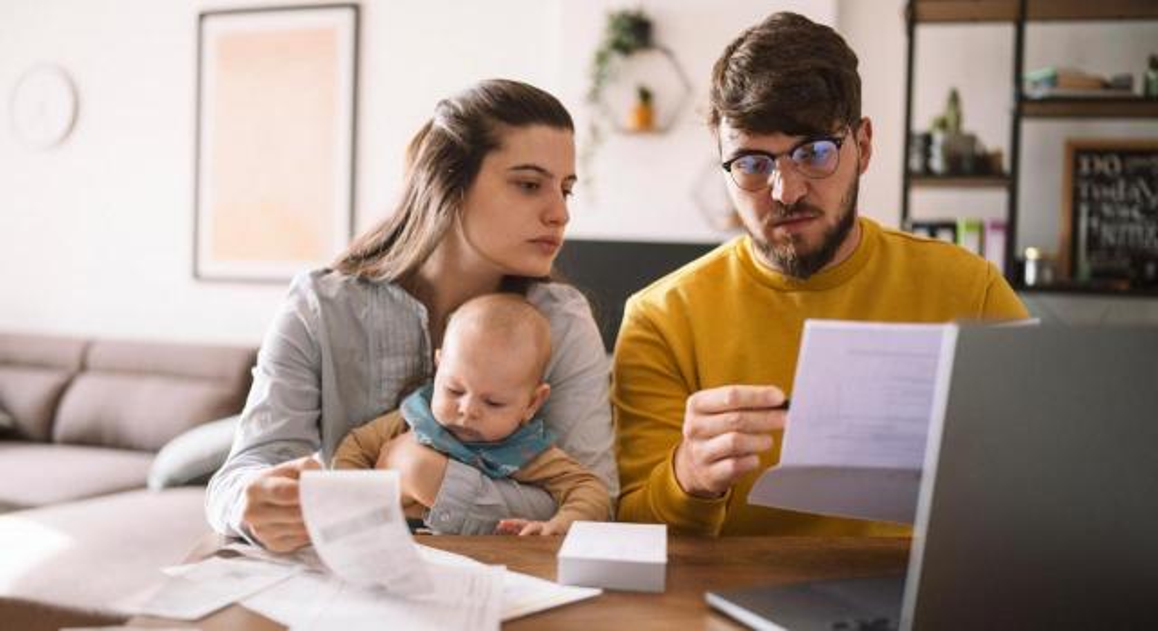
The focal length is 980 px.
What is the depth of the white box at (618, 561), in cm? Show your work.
Edges: (556, 554), (668, 560)
True span ≈ 11.0 cm
Span in pixels = √((668 - 556)² + (560 - 554)²) = 112 px
Depth = focal length · true span / span in pixels = 980 · 11.0 / 112 = 96.2 cm
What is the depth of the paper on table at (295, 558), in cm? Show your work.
Edges: (218, 548), (326, 568)
True span ≈ 11.8 cm
Span in pixels = √((326 - 218)² + (568 - 548)²) = 110 px
Depth = focal length · true span / span in pixels = 980 · 11.8 / 110 = 105.1 cm
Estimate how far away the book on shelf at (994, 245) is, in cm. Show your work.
Edges: (1002, 218), (1001, 272)
True span ≈ 17.3 cm
Span in pixels = √((1002 - 1001)² + (272 - 218)²) = 54 px
Depth = focal length · true span / span in pixels = 980 · 17.3 / 54 = 314.0 cm
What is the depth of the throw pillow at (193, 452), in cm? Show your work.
Edges: (147, 486), (239, 415)
True span ≈ 35.1 cm
Span in pixels = √((239 - 147)² + (486 - 415)²) = 116 px
Depth = focal length · true span / span in pixels = 980 · 35.1 / 116 = 296.5 cm
